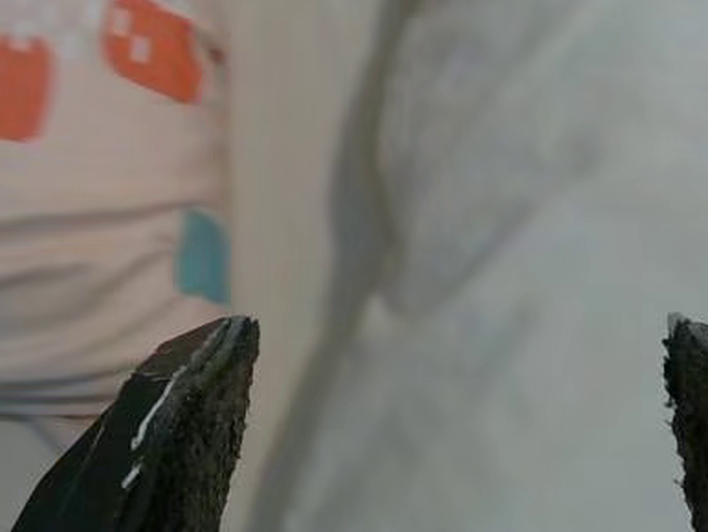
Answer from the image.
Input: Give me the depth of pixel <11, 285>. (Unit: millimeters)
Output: 351 millimetres
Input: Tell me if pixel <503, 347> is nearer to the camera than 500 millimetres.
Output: Yes
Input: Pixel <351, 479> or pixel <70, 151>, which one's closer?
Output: Pixel <351, 479>
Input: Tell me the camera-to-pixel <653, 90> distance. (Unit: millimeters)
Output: 305 millimetres
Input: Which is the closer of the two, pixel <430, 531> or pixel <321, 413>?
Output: Pixel <430, 531>
